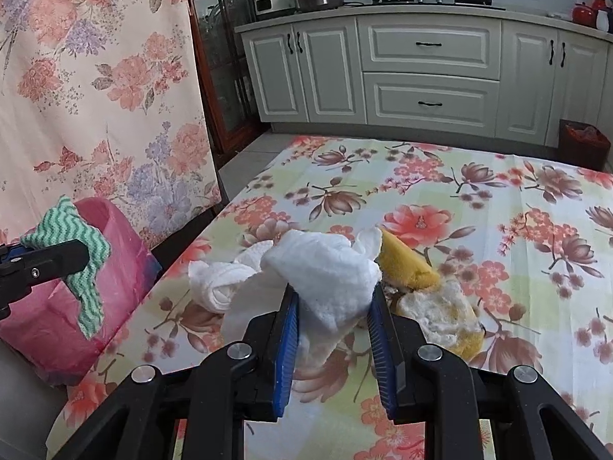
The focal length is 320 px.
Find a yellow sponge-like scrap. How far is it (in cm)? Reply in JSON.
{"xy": [405, 271], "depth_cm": 23.2}
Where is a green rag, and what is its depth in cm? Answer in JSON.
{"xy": [61, 224], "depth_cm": 14.2}
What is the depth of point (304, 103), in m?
1.882
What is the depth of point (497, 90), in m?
1.356
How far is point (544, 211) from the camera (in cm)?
32.4
